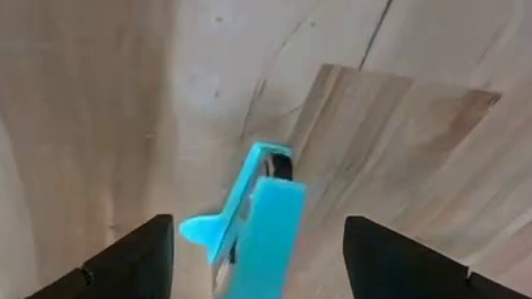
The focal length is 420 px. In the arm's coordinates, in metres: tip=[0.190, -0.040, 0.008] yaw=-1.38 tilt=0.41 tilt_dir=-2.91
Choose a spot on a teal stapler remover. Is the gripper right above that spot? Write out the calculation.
Teal stapler remover: at (245, 263)
Spot straight below the gripper: (261, 243)
Gap right in the image ~ -0.004 m
Gap up in the image ~ 0.004 m
Image right, in the arm's axes = (cos(yaw), sin(yaw)) = (cos(-1.38), sin(-1.38)) = (0.190, -0.982)
Image up, in the arm's axes = (-sin(yaw), cos(yaw)) = (0.982, 0.190)
Move = gap right * image right + gap up * image up = -0.004 * (0.190, -0.982) + 0.004 * (0.982, 0.190) = (0.003, 0.005) m
New position = tip + move = (0.190, -0.040) + (0.003, 0.005) = (0.193, -0.035) m
Distance to move = sqrt(0.003**2 + 0.005**2) = 0.006 m
Lined up (within 0.02 m)? 0.006 < 0.02, so yes
